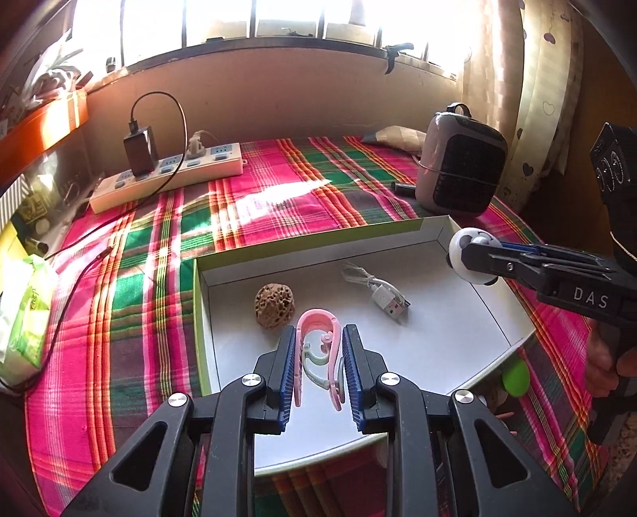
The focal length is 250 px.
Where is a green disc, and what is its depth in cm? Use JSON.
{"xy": [515, 377], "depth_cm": 12.0}
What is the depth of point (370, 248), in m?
0.220
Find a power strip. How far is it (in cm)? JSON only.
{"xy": [164, 173], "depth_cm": 27.4}
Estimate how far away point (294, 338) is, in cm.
10.7
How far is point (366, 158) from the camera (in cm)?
39.2
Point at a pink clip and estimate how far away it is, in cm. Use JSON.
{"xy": [316, 338], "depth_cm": 11.5}
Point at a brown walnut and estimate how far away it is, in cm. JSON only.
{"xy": [275, 305], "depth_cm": 15.3}
